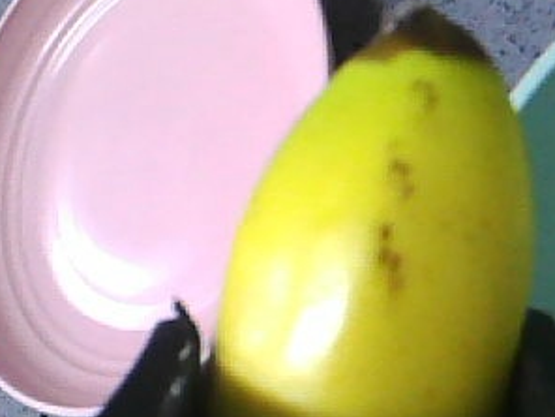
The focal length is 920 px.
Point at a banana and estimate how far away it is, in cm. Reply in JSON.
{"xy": [379, 271], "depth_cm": 8.5}
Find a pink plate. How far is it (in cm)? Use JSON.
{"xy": [154, 61], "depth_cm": 37.7}
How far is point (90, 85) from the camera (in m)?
0.396
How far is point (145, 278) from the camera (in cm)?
34.2
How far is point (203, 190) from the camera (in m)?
0.340
